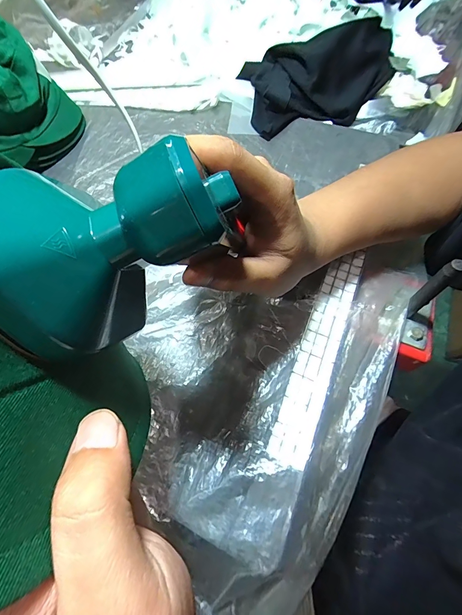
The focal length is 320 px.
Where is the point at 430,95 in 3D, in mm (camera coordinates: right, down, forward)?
(268, -289, 419)

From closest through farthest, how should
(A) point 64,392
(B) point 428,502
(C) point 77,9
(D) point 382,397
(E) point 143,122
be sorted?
(A) point 64,392
(D) point 382,397
(B) point 428,502
(E) point 143,122
(C) point 77,9

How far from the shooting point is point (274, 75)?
393mm

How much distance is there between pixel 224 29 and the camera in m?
0.43

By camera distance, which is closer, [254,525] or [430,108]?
[254,525]

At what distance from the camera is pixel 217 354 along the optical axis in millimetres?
270

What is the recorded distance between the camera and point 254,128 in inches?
15.39

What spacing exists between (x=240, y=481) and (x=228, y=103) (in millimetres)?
439

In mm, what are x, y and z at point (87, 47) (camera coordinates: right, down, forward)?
(-249, -453, 486)

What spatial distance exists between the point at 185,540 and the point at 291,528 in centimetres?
6.9

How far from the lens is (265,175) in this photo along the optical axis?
0.15m

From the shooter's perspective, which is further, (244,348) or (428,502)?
(428,502)

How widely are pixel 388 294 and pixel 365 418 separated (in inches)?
4.53

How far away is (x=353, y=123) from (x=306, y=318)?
29.8 cm

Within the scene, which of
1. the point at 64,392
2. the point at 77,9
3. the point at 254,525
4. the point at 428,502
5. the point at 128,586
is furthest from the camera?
the point at 77,9

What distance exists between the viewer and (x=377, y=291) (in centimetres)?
30.3

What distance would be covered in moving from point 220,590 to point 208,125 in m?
0.46

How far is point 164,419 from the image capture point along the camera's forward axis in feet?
0.82

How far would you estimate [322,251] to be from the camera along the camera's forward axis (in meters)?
0.24

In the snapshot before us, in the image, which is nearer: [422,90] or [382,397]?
[382,397]

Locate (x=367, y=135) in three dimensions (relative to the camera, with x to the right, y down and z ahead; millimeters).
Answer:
(169, -216, 387)

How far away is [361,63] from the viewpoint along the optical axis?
405 mm

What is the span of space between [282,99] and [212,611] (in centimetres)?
49.9
